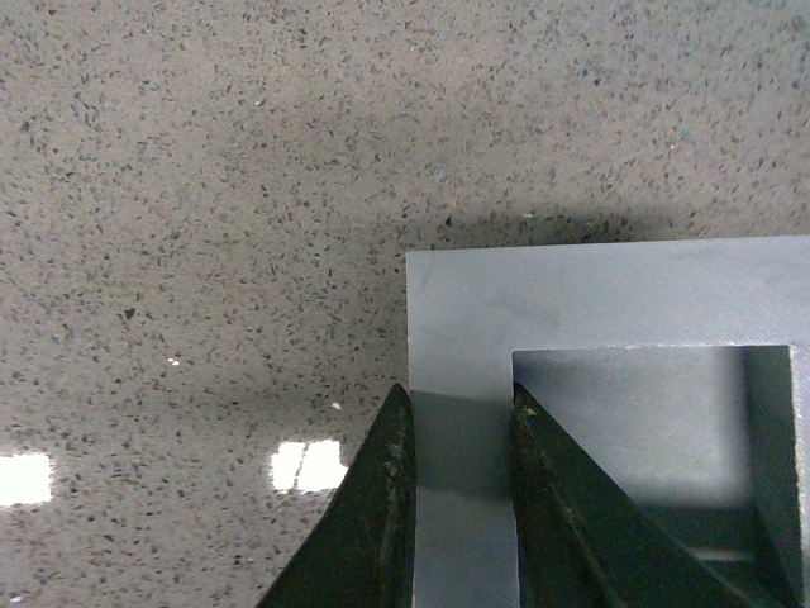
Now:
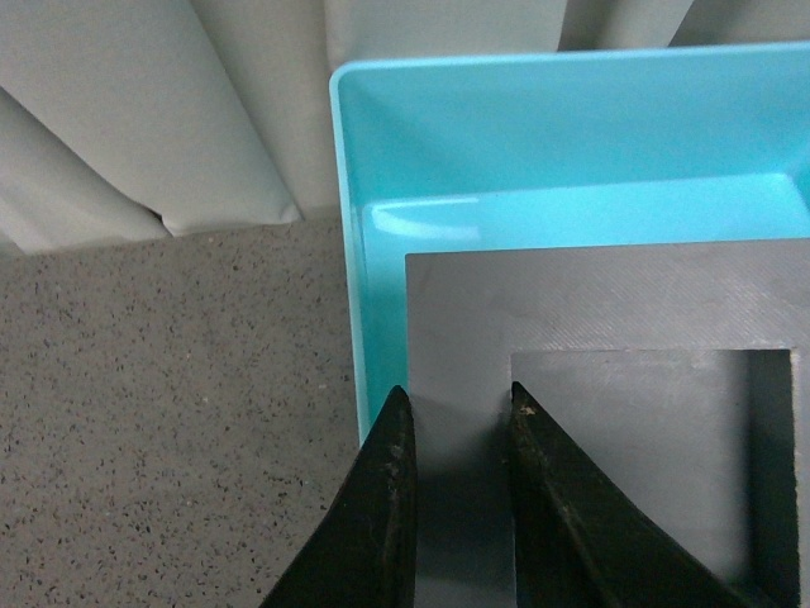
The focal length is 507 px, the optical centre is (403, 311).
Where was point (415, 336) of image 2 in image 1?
moved
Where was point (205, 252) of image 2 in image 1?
out of view
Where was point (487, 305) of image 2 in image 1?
moved
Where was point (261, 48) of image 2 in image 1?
out of view
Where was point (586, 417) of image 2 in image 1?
moved
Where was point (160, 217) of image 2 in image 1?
out of view
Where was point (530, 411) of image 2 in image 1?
on the gripper
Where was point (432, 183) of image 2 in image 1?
out of view
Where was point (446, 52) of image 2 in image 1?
out of view
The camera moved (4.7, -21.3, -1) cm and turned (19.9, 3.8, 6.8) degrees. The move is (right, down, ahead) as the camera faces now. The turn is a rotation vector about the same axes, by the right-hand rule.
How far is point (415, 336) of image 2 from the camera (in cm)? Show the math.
In image 1: it moved, so can't triangulate
Estimated depth ≈ 9.6 cm
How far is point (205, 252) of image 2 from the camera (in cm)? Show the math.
In image 1: out of view, so can't triangulate
Estimated depth ≈ 30.9 cm
